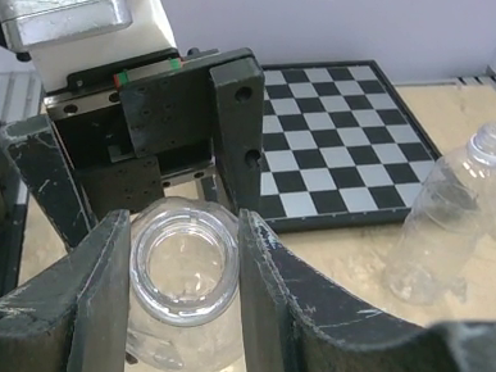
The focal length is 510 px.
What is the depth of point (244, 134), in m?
0.22
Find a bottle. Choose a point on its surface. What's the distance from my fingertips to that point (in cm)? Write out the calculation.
Where the fingertips would meet: pixel (186, 222), depth ≈ 14.9 cm
Bottle: pixel (467, 191), depth ≈ 40.6 cm
Forward = object depth - fingertip depth = 40.6 - 14.9 = 25.7 cm
Right of the fingertips ≈ 22.6 cm
Down from the fingertips ≈ 0.7 cm
Total distance = √(forward² + right² + down²) = √(25.7² + 22.6² + 0.7²) = 34.2 cm
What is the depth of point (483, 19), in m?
0.79
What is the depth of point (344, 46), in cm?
79.2
